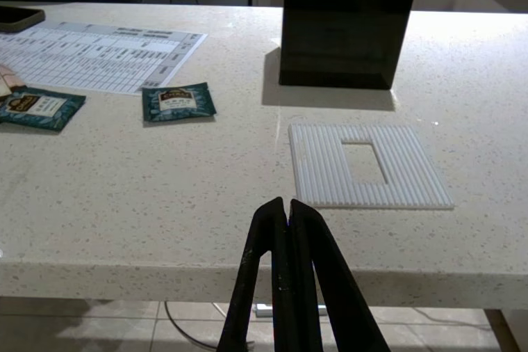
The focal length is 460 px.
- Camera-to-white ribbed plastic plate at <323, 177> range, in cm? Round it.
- That's 40cm.
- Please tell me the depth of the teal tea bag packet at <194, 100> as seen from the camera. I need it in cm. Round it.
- Its depth is about 50cm.
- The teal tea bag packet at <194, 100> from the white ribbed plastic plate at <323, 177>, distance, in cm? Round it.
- It comes to 19cm.
